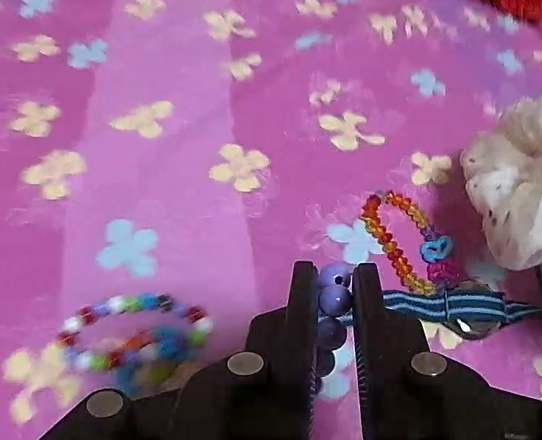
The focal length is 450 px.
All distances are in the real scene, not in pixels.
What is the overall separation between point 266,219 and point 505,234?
0.482 ft

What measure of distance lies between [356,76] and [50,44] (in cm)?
28.3

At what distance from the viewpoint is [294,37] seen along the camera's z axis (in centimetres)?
40.6

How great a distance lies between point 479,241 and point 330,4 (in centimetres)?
30.6

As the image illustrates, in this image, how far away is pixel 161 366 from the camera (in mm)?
227

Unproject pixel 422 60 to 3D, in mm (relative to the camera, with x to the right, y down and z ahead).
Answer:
(153, -162, 424)

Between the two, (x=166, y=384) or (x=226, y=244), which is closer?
(x=166, y=384)

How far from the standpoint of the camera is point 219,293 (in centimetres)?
25.9

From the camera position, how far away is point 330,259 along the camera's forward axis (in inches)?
11.10

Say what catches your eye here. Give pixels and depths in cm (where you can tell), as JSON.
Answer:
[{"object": "pink flowered cloth", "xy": [161, 146], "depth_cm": 30.9}, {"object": "purple bead bracelet", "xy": [332, 288]}, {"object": "blue striped band", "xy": [448, 304]}, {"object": "multicolour bead bracelet", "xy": [132, 330]}, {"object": "orange-red bead bracelet", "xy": [397, 235]}]

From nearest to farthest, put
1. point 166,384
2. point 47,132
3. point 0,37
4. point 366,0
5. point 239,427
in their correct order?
point 239,427 < point 166,384 < point 47,132 < point 0,37 < point 366,0

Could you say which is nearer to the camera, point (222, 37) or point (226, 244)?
point (226, 244)

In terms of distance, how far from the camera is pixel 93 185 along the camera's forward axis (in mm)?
283

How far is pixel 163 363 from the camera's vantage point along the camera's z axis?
22.9cm

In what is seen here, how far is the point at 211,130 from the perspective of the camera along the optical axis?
32.5cm

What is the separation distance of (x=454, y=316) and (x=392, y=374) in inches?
8.00

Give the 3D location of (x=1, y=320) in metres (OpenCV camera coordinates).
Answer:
(-0.156, 0.061, 0.224)

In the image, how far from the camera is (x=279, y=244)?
28.3 centimetres
